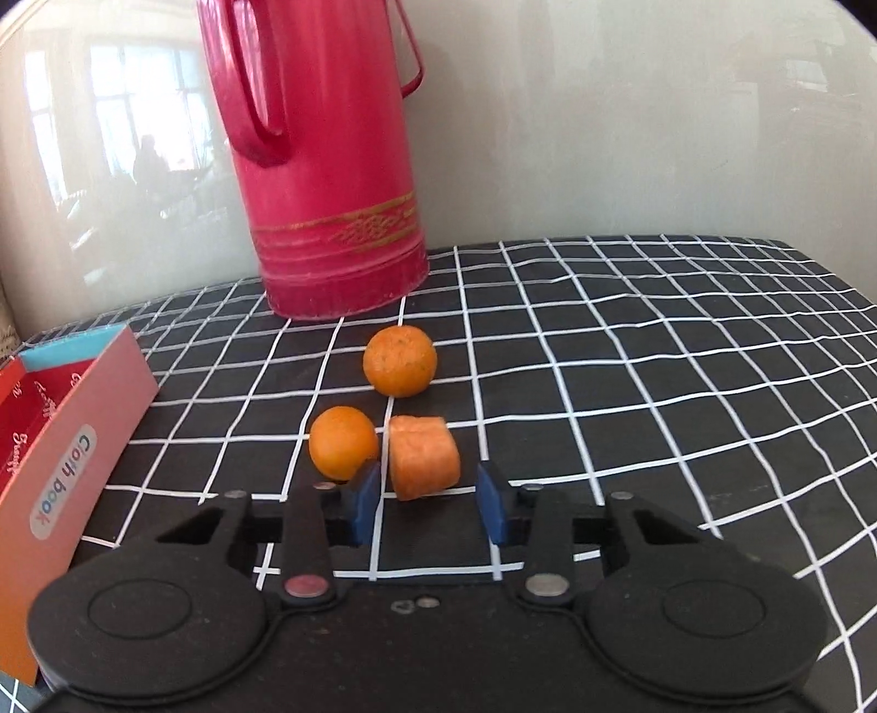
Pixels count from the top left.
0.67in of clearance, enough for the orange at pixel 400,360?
no
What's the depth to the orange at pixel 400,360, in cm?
About 20.5cm from the camera.
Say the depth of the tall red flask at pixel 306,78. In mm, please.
206mm.
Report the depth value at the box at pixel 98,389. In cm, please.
Roughly 18.7cm from the viewpoint.
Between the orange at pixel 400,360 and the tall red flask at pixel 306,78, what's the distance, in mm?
They're about 196mm apart.
